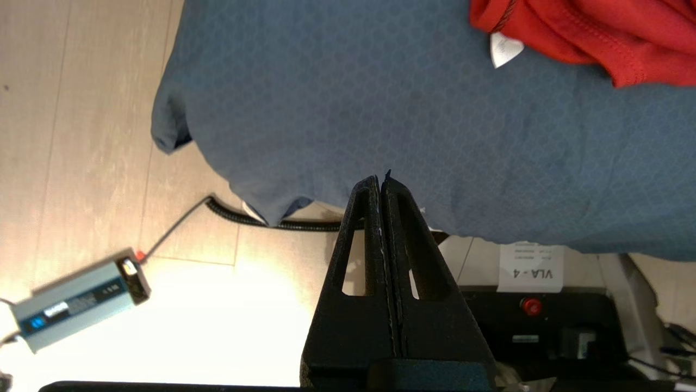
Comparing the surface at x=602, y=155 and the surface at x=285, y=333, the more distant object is the surface at x=285, y=333.
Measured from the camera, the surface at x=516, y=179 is twenty-four centimetres away.
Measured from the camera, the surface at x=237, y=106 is twenty-two centimetres away.
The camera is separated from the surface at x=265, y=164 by twenty-four centimetres.
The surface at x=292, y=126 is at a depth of twenty-one centimetres.
